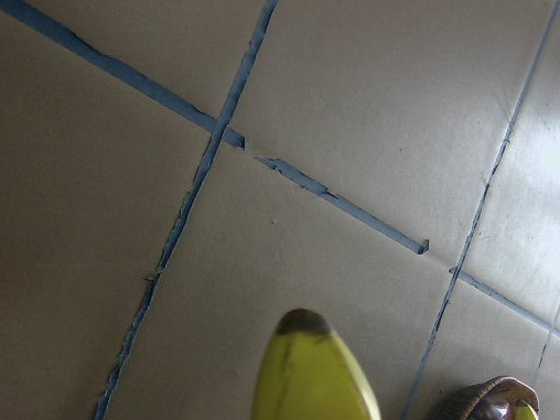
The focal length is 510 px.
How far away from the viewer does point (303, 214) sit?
42.6 cm

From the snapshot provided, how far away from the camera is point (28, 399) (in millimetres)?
300

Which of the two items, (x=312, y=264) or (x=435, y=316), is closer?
(x=312, y=264)

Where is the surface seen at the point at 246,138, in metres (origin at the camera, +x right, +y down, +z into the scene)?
(-0.024, -0.052, 0.370)

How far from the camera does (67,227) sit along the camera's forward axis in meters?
0.296

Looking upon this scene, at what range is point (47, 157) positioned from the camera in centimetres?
28.1

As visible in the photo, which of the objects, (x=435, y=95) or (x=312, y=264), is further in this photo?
(x=435, y=95)

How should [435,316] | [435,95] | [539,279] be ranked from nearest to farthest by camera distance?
[435,95] → [435,316] → [539,279]

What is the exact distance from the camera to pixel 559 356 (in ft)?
3.158

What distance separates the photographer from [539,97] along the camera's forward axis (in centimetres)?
68.3

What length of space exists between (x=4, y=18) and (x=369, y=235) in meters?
0.348

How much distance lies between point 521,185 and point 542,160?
65 mm

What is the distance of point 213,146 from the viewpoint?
0.352m

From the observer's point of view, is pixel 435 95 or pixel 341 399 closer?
pixel 341 399

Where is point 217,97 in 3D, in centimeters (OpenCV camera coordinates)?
(-4.2, -7.6, 34.7)

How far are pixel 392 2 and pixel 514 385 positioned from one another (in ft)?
1.804

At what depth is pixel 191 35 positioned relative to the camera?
325 millimetres

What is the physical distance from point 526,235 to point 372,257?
0.358 meters

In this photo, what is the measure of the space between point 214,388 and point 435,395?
14.44 inches

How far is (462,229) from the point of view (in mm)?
612

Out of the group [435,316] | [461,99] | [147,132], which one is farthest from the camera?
[435,316]

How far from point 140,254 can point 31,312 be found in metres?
0.072

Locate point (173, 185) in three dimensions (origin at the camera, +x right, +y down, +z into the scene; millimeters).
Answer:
(-70, -16, 338)
